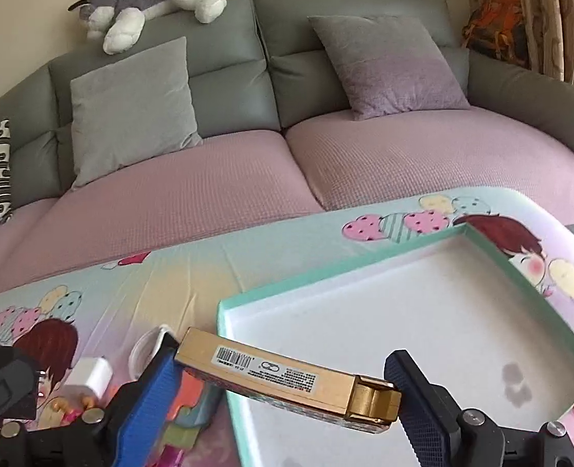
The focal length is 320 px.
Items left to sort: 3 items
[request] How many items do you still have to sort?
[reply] 3 items
[request] How far is the long gold box at (289, 378) from me, looking through this camera (inches)?
[reply] 3.8
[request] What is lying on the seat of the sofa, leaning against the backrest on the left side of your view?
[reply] a light grey cushion
[request] What's the depth to the point at (91, 374) (inches)?
[reply] 9.5
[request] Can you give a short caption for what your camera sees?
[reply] Gripper holding a gold box above a tray
[request] The point at (356, 4) from the long gold box at (289, 378), distance (inches)?
[reply] 47.0
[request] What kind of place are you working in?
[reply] I'm at a table with a colourful cartoon print, in front of a pink and grey sofa in what looks like a living room.
